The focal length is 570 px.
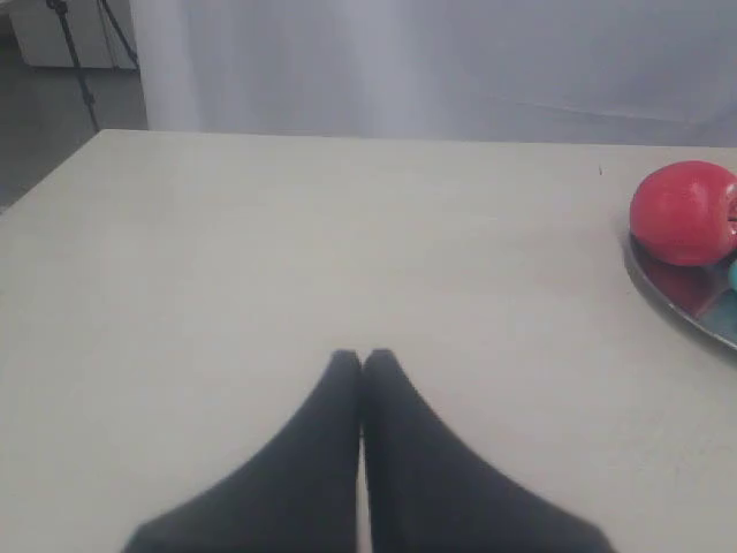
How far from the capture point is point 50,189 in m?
0.553

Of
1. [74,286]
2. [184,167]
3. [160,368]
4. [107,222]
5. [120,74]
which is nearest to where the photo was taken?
[160,368]

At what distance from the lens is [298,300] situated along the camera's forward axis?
0.407 m

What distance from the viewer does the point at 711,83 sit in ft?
2.836

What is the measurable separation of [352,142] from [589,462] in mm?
456

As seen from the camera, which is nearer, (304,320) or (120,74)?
(304,320)

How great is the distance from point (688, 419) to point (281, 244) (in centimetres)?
30.7

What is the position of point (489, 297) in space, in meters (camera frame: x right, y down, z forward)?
(0.089, 0.034, 0.409)

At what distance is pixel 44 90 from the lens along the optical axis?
10.431ft

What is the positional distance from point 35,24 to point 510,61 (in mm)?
3230

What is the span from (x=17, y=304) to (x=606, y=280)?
0.425 metres

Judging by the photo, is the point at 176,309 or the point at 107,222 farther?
the point at 107,222

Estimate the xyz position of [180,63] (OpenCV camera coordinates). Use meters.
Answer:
(-0.279, -0.280, 0.854)

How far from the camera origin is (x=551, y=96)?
912 millimetres

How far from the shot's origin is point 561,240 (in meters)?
0.473

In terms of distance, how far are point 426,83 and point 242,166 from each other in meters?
0.421

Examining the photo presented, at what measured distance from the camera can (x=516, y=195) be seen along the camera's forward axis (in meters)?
0.543

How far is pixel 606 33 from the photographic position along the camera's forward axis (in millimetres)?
850

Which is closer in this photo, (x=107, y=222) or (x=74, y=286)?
(x=74, y=286)

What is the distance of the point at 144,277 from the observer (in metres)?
0.432

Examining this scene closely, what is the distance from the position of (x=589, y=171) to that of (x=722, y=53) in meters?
0.438

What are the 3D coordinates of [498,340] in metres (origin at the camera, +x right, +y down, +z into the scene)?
(0.086, 0.058, 0.370)

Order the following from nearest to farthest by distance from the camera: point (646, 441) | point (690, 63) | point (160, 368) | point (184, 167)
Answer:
point (646, 441)
point (160, 368)
point (184, 167)
point (690, 63)
